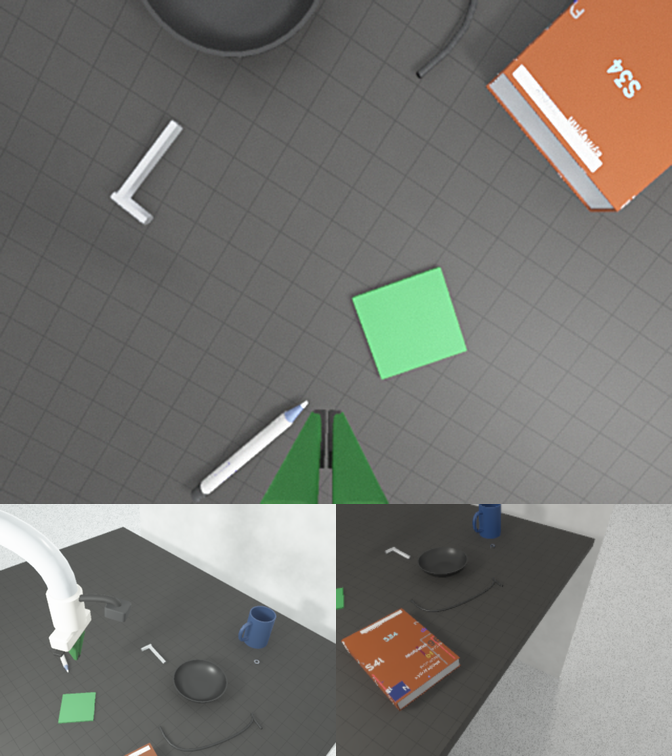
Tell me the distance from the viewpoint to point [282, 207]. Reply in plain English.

Roughly 9.6in.

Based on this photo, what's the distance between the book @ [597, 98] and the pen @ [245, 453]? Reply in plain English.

That's roughly 15.1in.

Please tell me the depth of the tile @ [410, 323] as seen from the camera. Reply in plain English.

It's roughly 10.0in from the lens.

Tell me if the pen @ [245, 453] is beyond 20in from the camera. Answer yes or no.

no

